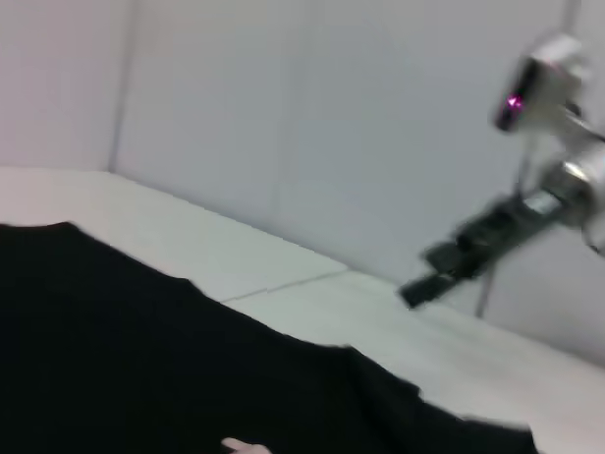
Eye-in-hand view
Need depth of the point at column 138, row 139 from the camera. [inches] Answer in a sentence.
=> The point at column 138, row 139 sits 43.8 inches from the camera.
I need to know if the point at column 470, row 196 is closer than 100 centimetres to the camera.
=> Yes
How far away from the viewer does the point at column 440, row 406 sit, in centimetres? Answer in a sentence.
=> The point at column 440, row 406 lies at roughly 52.7 centimetres from the camera.
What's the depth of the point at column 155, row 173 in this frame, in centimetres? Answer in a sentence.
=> From the lens, the point at column 155, row 173 is about 109.9 centimetres away.
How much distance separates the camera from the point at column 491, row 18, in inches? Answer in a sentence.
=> The z-distance from the camera to the point at column 491, row 18 is 31.5 inches.
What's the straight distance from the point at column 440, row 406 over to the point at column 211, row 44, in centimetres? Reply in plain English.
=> Straight-line distance, the point at column 440, row 406 to the point at column 211, row 44: 72.7 centimetres.
